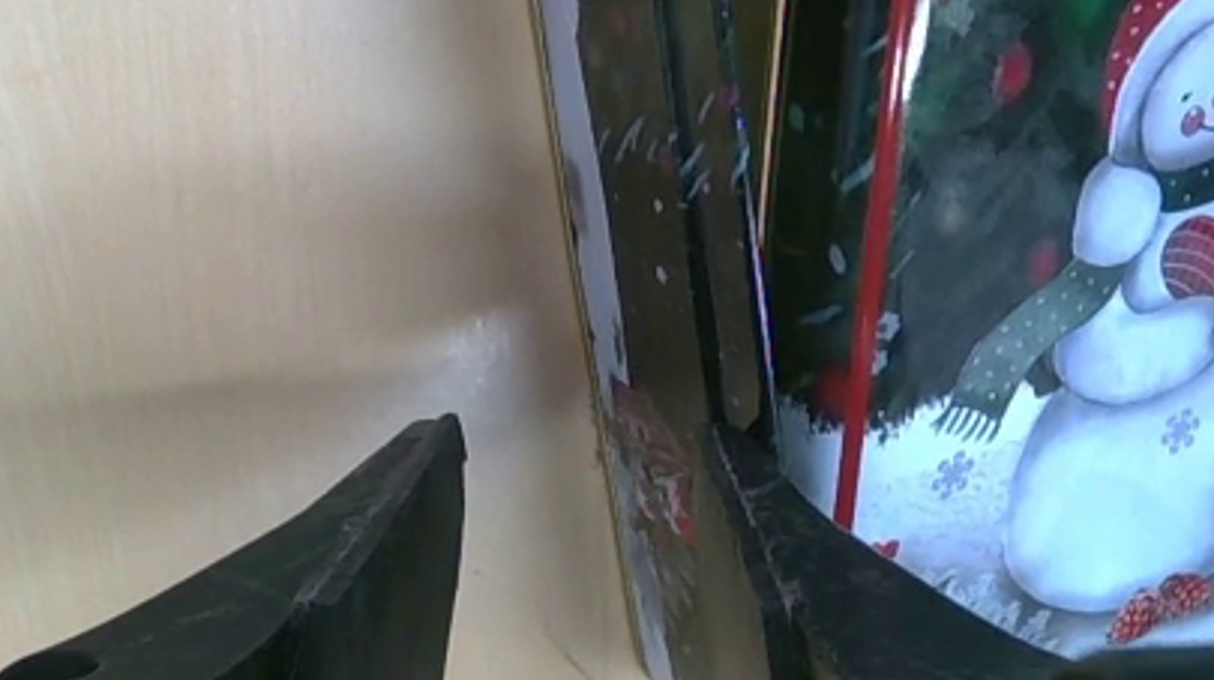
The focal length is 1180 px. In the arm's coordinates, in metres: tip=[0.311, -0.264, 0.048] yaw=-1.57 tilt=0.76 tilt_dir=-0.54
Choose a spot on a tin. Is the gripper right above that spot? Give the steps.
Tin: at (660, 304)
Going straight down, the gripper lands at: (482, 372)
Offset right in the picture ≈ 0.013 m
Offset up in the picture ≈ 0.017 m
Picture right, in the arm's axes = (cos(yaw), sin(yaw)) = (cos(-1.57), sin(-1.57)) = (0.001, -1.000)
Picture up, in the arm's axes = (-sin(yaw), cos(yaw)) = (1.000, 0.001)
Move = offset right * picture right + offset up * picture up = 0.013 * (0.001, -1.000) + 0.017 * (1.000, 0.001) = (0.017, -0.013) m
New position = tip + move = (0.311, -0.264) + (0.017, -0.013) = (0.328, -0.277) m
Length of the move = sqrt(0.017^2 + (-0.013)^2) = 0.021 m
Lined up (within 0.02 m)? 0.021 >= 0.02, so no
